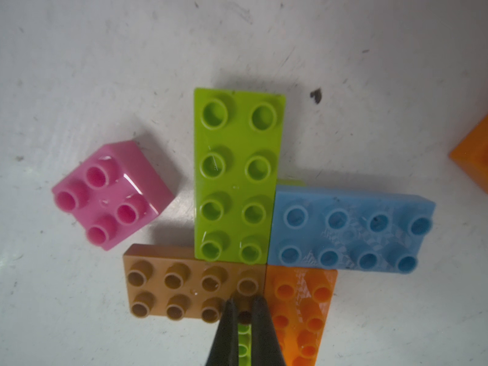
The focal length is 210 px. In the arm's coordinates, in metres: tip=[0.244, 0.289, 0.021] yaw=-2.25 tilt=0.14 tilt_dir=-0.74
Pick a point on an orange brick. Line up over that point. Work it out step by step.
Orange brick: pixel (301, 304)
Going straight down, the gripper lands at: (232, 281)
Error right in the image ≈ 0.030 m
Error up in the image ≈ 0.002 m
Image right, in the arm's axes = (cos(yaw), sin(yaw)) = (cos(-2.25), sin(-2.25)) = (-0.628, -0.778)
Image up, in the arm's axes = (-sin(yaw), cos(yaw)) = (0.778, -0.628)
Move = error right · image right + error up · image up = 0.030 · (-0.628, -0.778) + 0.002 · (0.778, -0.628) = (-0.017, -0.025) m
Goal = tip + move = (0.244, 0.289) + (-0.017, -0.025) = (0.227, 0.264) m
Length of the move = √((-0.017)² + (-0.025)²) = 0.030 m
Lined up before moving (within 0.02 m)? 0.030 ≥ 0.02, so no
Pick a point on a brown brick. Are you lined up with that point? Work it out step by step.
Brown brick: pixel (190, 285)
Going straight down, the gripper lands at: (232, 281)
Error right in the image ≈ -0.019 m
Error up in the image ≈ 0.011 m
Image right, in the arm's axes = (cos(yaw), sin(yaw)) = (cos(-2.25), sin(-2.25)) = (-0.628, -0.778)
Image up, in the arm's axes = (-sin(yaw), cos(yaw)) = (0.778, -0.628)
Move = error right · image right + error up · image up = -0.019 · (-0.628, -0.778) + 0.011 · (0.778, -0.628) = (0.020, 0.008) m
Goal = tip + move = (0.244, 0.289) + (0.020, 0.008) = (0.264, 0.297) m
Length of the move = √(0.020² + 0.008²) = 0.022 m
Lined up (within 0.02 m)? 0.022 ≥ 0.02, so no
